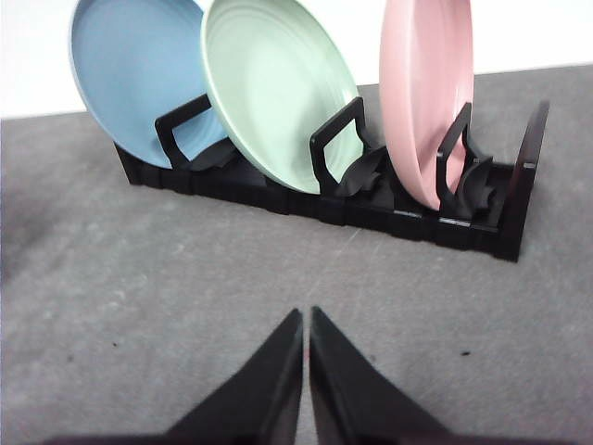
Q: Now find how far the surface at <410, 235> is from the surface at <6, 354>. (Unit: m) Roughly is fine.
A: 0.30 metres
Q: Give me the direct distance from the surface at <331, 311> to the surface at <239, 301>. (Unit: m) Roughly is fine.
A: 0.07 metres
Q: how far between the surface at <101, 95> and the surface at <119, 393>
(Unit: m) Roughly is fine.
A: 0.28 metres
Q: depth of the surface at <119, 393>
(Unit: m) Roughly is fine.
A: 0.24 metres
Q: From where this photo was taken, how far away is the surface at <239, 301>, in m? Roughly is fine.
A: 0.30 metres
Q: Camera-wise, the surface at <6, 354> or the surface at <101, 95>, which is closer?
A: The surface at <6, 354>
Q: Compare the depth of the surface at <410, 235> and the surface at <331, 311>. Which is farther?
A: The surface at <410, 235>
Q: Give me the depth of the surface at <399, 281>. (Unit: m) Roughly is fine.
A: 0.30 metres
